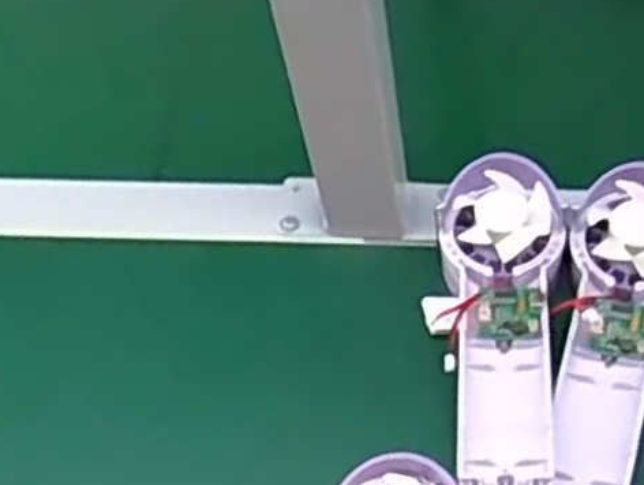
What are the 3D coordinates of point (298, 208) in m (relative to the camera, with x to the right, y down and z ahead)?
(-0.012, -0.018, 0.567)

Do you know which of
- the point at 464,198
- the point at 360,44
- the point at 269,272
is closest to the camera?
the point at 360,44

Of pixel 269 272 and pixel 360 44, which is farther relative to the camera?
pixel 269 272

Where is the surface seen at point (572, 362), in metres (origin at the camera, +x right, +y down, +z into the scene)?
(0.118, 0.057, 0.460)

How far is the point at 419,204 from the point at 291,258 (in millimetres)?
77

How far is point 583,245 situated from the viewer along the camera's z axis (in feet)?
1.579

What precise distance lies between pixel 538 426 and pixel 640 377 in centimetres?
5.7

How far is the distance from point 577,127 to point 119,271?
3.638ft

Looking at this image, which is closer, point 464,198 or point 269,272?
point 464,198

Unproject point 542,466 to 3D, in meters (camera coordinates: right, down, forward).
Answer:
(0.096, 0.098, 0.423)

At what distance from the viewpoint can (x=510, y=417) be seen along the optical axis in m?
0.448

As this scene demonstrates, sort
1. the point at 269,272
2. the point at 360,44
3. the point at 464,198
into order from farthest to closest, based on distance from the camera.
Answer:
the point at 269,272
the point at 464,198
the point at 360,44

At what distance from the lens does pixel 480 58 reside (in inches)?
41.77

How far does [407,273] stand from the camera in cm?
53.0

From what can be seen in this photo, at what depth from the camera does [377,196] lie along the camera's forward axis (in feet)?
1.693

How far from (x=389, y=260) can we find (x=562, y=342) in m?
0.111

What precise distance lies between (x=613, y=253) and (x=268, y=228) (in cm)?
19.6

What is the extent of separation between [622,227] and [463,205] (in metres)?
0.080

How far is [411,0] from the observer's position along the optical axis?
104.4 centimetres

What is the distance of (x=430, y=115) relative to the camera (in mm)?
1095

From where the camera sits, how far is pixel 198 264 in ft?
1.833

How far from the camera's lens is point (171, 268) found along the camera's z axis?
563mm
